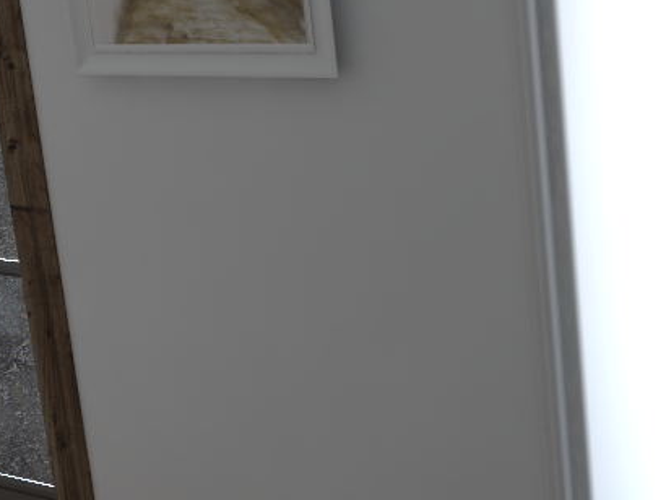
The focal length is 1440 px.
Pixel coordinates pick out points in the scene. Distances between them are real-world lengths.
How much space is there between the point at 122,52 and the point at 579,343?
0.73 meters

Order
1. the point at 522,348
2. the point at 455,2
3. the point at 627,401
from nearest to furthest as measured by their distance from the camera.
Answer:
the point at 455,2 → the point at 522,348 → the point at 627,401

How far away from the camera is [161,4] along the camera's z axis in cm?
195

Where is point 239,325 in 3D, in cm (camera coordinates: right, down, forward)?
(-13, 11, 210)

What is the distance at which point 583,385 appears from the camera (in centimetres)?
188

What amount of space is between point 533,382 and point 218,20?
2.04 ft

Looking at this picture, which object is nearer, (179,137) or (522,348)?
(522,348)

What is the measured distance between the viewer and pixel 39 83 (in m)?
2.13

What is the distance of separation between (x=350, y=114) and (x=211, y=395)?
522 mm

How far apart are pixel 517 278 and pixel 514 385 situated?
0.15 meters

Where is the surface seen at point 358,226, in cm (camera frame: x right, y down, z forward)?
(3, -3, 195)

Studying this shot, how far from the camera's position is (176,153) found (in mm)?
2051

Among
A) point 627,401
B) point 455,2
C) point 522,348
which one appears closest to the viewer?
point 455,2

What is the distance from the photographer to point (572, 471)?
1927mm

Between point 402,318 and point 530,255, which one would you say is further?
point 402,318

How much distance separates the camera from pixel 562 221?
1.81m

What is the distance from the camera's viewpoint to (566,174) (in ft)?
5.88

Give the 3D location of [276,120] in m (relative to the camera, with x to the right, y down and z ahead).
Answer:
(-0.08, -0.17, 1.95)

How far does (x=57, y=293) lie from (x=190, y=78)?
466 mm

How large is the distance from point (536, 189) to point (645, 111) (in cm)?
33

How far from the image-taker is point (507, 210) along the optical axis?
1835mm

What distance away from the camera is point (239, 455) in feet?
7.16
